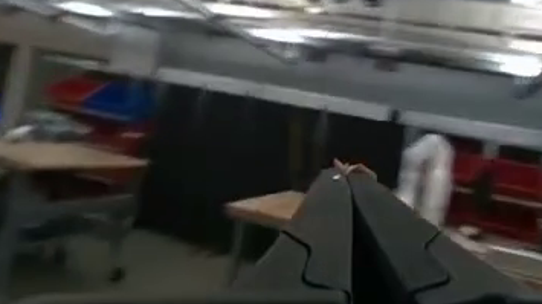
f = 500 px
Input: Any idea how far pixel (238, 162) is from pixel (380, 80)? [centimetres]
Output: 169 cm.
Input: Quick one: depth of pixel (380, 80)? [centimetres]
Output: 506 cm.
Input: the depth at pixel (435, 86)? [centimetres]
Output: 493 cm.
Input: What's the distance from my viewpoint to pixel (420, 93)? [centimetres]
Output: 496 cm.
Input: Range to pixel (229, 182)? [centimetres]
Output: 495 cm.
